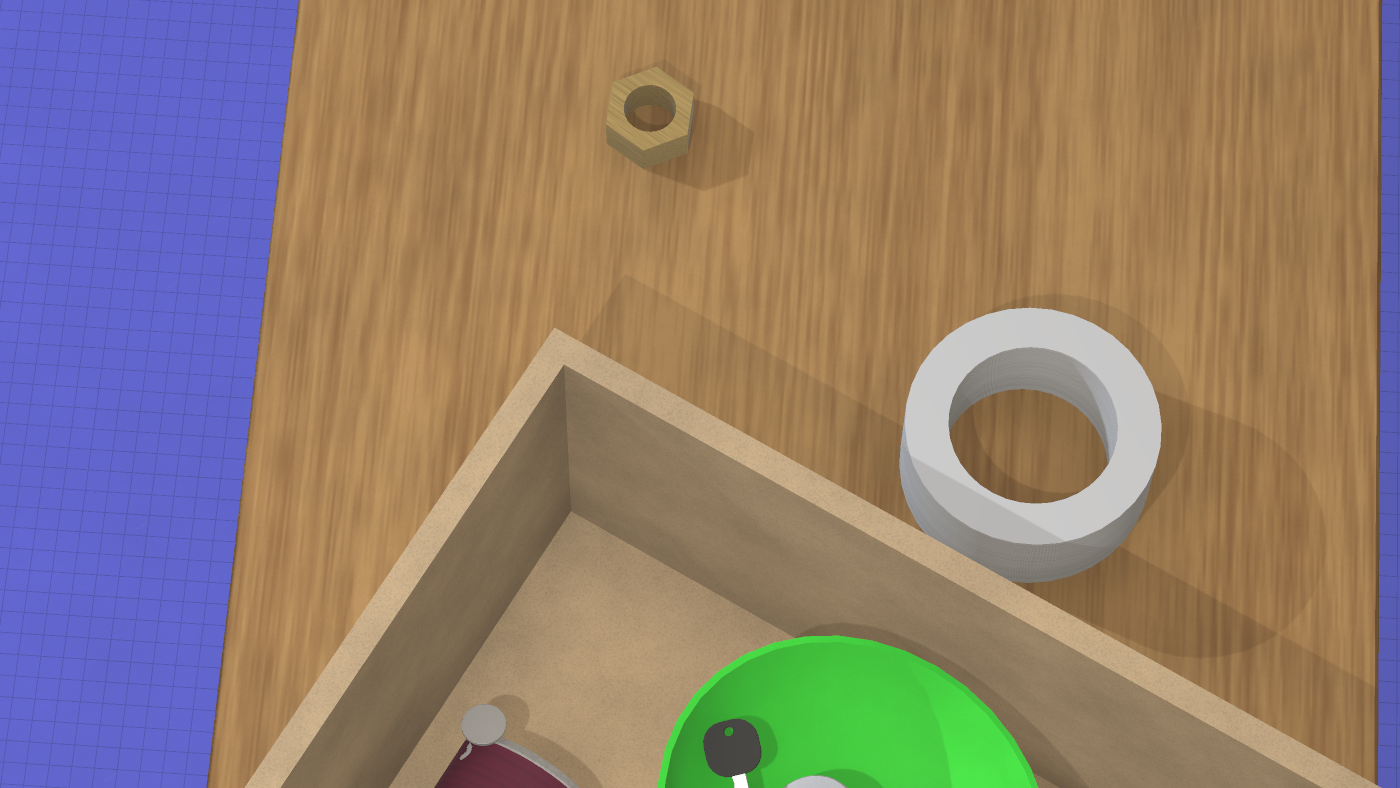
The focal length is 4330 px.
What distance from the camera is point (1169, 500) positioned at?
197.5cm

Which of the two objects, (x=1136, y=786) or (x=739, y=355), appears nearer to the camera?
(x=1136, y=786)

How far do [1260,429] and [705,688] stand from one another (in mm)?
340

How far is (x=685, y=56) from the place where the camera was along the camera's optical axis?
206.2cm

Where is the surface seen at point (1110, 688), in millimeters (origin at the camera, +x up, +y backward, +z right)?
(-121, -1780, 169)

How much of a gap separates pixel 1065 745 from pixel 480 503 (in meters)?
0.278

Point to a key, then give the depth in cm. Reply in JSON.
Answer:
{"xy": [732, 750], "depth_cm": 179.7}

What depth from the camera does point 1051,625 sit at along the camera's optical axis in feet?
5.806

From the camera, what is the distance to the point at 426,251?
2.020m

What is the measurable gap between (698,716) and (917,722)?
0.339ft

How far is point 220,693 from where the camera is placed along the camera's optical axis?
6.346 feet

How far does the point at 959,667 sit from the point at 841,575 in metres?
0.067

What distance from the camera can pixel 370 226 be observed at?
2025mm

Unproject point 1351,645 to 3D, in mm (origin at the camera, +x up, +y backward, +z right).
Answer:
(-113, -1948, 293)

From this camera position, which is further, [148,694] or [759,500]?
[148,694]

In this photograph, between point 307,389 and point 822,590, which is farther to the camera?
point 307,389

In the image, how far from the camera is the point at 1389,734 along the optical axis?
2.807 metres

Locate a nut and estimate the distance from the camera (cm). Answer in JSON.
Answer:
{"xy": [643, 94], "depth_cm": 204.1}

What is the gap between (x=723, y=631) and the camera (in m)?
1.945
